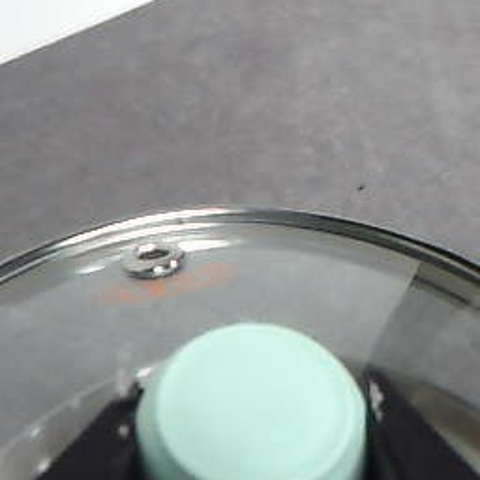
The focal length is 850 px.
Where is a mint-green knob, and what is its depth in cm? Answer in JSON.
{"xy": [250, 422], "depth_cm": 10.1}
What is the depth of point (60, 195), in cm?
51.2
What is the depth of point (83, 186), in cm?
52.0
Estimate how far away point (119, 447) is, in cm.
10.6
